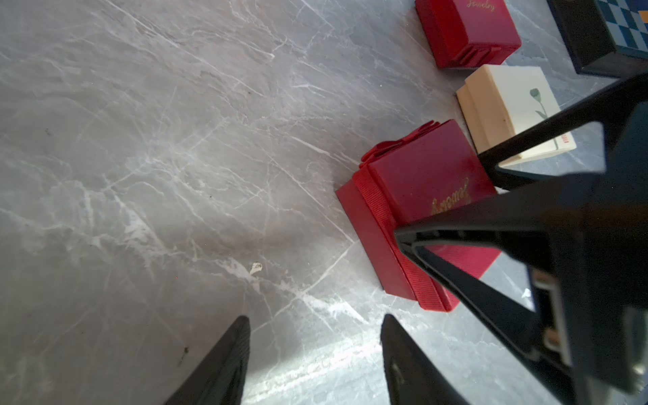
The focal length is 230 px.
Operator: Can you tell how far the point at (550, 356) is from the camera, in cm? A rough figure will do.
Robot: I'd say 7 cm.
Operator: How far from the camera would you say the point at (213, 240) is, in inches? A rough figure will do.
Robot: 6 in, roughly.
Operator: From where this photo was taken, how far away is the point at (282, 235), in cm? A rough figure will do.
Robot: I'd estimate 15 cm.
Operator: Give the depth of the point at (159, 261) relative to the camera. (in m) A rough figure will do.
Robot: Close to 0.13 m.
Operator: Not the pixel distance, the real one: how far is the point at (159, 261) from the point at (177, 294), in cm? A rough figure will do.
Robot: My estimate is 2 cm.
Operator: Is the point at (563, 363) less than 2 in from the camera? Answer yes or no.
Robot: no
